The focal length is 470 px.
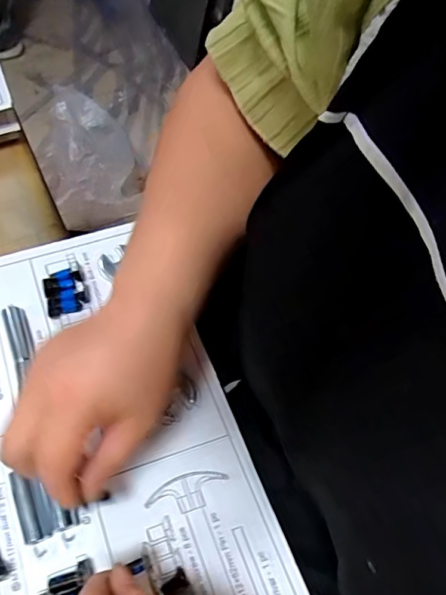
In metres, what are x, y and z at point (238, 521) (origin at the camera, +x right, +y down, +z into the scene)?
(0.009, 0.150, 0.308)

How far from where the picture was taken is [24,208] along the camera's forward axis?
1.400ft

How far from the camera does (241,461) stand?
329mm

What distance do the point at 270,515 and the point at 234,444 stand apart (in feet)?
0.170

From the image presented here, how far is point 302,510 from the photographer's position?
323 millimetres

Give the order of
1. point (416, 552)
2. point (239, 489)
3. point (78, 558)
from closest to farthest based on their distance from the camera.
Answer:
point (416, 552) → point (78, 558) → point (239, 489)

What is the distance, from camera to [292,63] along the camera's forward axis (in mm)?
244

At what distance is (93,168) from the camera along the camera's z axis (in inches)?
49.63

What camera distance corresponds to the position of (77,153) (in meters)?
1.285

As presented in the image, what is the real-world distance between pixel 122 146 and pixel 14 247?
1.132 meters

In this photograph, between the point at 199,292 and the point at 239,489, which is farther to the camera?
the point at 239,489

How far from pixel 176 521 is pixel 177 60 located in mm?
1803

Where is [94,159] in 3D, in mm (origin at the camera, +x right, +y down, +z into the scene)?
(-350, -362, 1267)

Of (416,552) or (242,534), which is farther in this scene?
(242,534)

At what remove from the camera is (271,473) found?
331 millimetres

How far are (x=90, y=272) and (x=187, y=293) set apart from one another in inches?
5.78

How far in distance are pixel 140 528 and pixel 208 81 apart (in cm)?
30.6

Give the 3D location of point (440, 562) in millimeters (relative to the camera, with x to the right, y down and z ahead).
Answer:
(78, 97, 175)

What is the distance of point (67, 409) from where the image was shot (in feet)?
0.721

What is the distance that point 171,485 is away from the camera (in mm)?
313

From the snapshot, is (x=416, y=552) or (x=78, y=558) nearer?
(x=416, y=552)

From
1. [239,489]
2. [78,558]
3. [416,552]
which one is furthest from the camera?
[239,489]

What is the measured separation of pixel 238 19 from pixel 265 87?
4.1 cm
